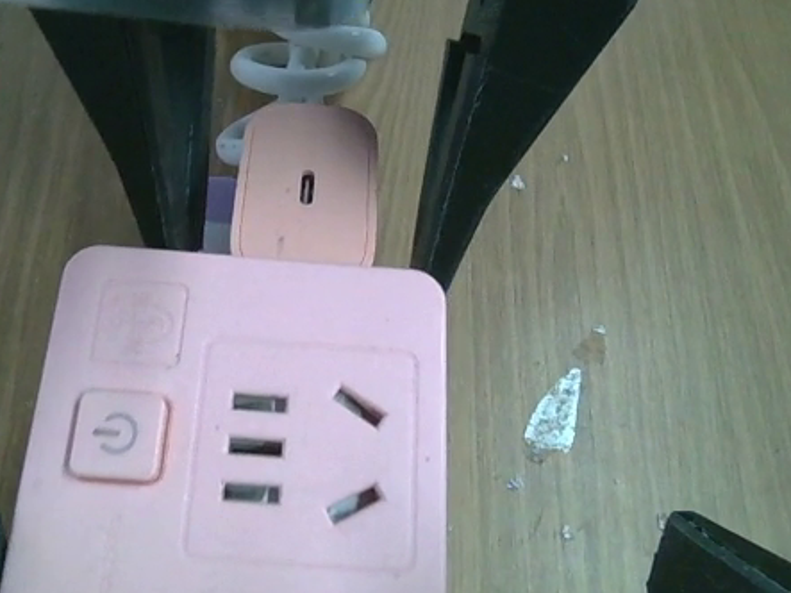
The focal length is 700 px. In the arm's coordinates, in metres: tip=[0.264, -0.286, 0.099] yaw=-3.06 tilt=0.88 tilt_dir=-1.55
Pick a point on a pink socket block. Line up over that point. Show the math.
Pink socket block: pixel (229, 517)
Spot straight below the gripper: (326, 562)
Gap right in the picture ≈ -0.013 m
Gap up in the picture ≈ 0.005 m
Picture right, in the arm's axes = (cos(yaw), sin(yaw)) = (cos(-3.06), sin(-3.06)) = (-0.997, -0.082)
Picture up, in the arm's axes = (-sin(yaw), cos(yaw)) = (0.082, -0.997)
Move = gap right × picture right + gap up × picture up = -0.013 × (-0.997, -0.082) + 0.005 × (0.082, -0.997) = (0.013, -0.004) m
New position = tip + move = (0.264, -0.286) + (0.013, -0.004) = (0.277, -0.290) m
Distance to move = √(0.013² + (-0.004)²) = 0.014 m
Lined up before the move (within 0.02 m)? 0.014 < 0.02, so yes
